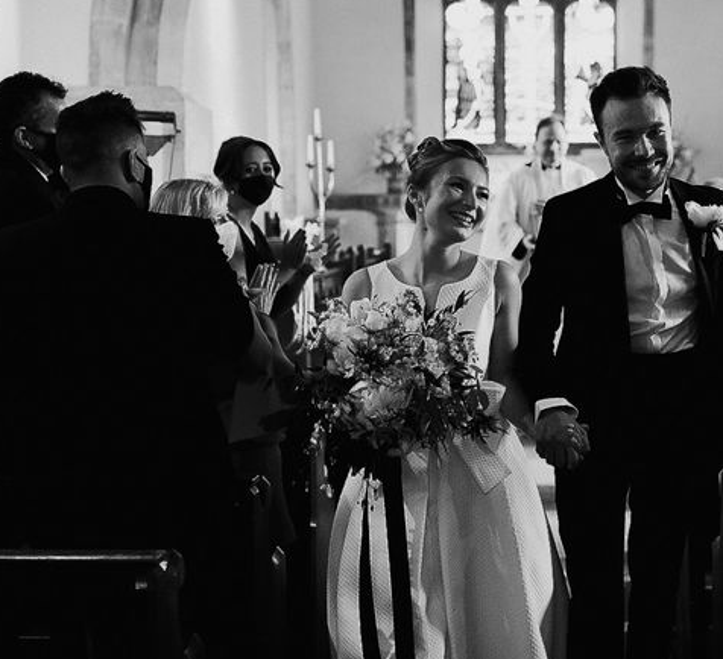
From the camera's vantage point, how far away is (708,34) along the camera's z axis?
50.6 ft

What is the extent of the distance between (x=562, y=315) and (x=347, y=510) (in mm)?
746

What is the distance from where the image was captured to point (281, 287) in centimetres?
384

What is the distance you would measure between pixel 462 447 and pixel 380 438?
10.8 inches

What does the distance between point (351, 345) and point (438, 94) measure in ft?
44.7

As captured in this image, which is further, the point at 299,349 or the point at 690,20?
the point at 690,20

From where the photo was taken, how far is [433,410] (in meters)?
2.73

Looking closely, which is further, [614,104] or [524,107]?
[524,107]

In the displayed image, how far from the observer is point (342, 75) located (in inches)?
628

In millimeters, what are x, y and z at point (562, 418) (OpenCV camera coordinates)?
(423, 186, 2855)

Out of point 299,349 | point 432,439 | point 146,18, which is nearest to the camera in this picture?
point 432,439

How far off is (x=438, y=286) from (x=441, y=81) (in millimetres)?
13284

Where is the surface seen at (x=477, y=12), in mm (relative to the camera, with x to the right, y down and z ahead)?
(1401, -3817, 16349)

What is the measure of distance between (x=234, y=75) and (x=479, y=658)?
985cm

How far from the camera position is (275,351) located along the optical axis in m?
3.02

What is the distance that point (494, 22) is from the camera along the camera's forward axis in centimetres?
1638

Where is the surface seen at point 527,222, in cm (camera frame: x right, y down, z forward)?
(115, -74, 939)

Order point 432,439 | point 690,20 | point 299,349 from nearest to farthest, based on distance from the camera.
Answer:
point 432,439
point 299,349
point 690,20

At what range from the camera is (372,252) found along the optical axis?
43.2 ft

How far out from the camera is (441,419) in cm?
275

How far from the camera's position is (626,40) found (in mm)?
16035

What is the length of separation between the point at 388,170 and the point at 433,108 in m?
1.13

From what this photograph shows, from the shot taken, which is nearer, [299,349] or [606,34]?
[299,349]
